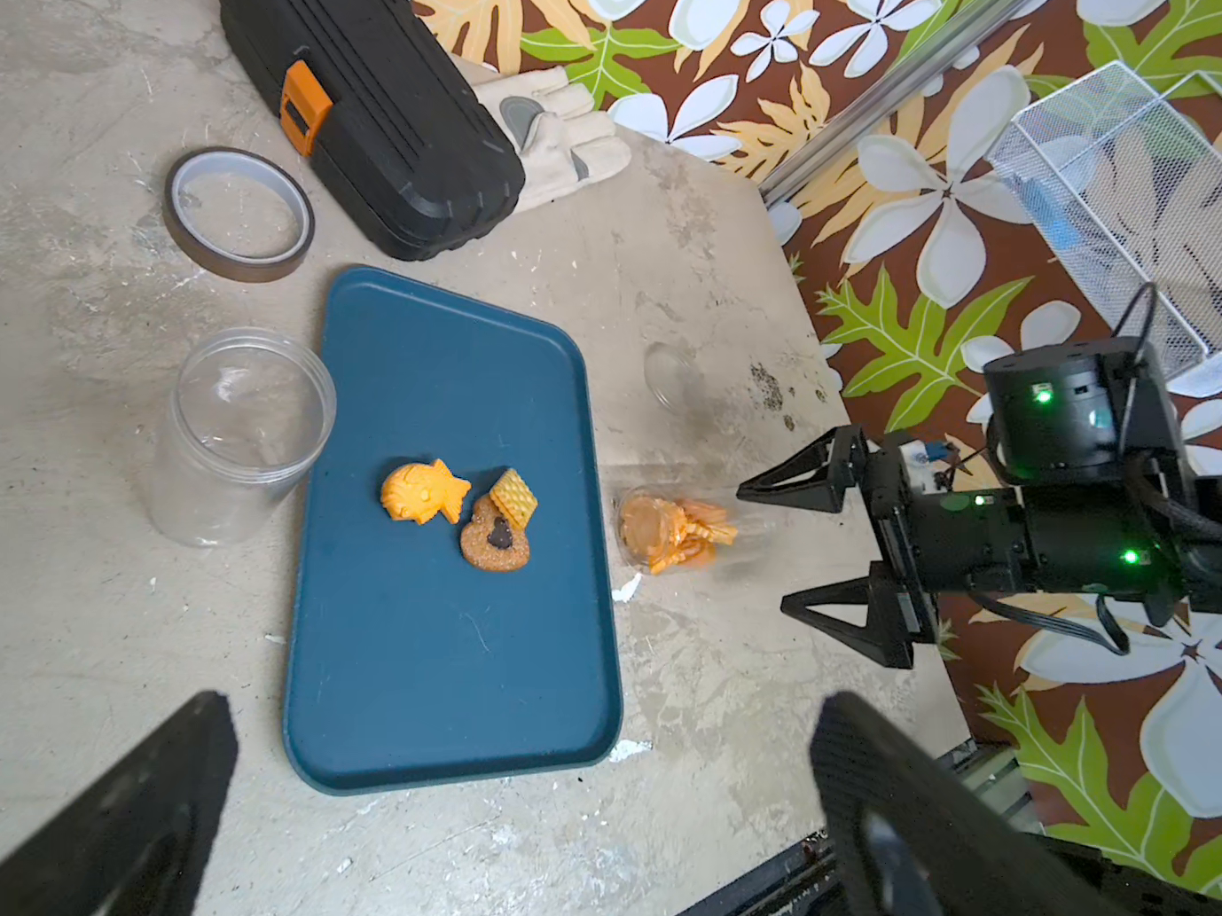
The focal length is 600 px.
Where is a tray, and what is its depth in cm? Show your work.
Pixel: (449, 666)
Edges: (447, 780), (484, 303)
Size in pixels = √((484 − 447)² + (780 − 303)²) = 478 px
Actual size ≈ 30.8 cm
Depth = focal length × actual size / size in pixels = 600 × 30.8 / 478 = 38.7 cm
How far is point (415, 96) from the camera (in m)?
0.450
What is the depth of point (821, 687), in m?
0.535
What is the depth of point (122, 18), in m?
0.420
